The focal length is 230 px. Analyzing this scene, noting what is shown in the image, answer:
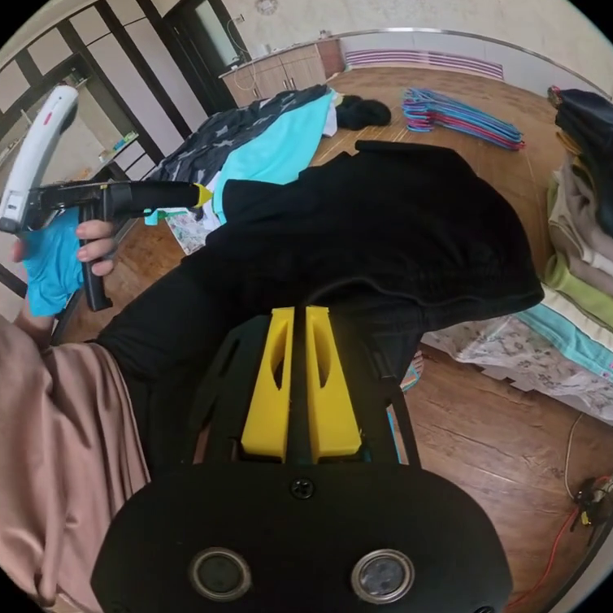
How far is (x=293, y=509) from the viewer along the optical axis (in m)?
0.039

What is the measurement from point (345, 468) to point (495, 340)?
1.791 feet

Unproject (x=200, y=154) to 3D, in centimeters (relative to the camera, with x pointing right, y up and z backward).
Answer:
(-37.5, 54.1, -65.7)

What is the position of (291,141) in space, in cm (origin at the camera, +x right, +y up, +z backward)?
(-4.5, 51.1, -59.8)

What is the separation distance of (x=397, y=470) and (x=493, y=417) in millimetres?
1039

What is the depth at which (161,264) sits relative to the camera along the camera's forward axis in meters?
1.800

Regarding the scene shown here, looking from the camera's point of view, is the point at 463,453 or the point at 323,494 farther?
the point at 463,453

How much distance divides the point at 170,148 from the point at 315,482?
399.9 centimetres

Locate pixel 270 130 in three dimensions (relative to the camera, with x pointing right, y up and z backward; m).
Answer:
(-0.115, 0.567, -0.603)

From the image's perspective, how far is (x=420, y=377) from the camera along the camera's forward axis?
0.837m

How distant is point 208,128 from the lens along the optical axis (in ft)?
2.722

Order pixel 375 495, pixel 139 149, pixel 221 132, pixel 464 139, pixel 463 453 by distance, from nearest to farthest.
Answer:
pixel 375 495 → pixel 464 139 → pixel 463 453 → pixel 221 132 → pixel 139 149

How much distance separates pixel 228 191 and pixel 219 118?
75.2cm

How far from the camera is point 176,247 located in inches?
71.86

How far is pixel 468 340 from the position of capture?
0.458 metres

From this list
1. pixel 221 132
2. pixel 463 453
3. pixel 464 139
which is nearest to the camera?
pixel 464 139

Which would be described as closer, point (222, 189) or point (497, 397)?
point (222, 189)

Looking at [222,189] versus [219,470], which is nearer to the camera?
[219,470]

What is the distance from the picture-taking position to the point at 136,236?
2334mm

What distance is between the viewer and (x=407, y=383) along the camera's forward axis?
810 millimetres

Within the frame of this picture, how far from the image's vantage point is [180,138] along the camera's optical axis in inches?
101.89

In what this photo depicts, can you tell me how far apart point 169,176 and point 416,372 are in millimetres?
1286

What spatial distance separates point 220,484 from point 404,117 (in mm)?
1032
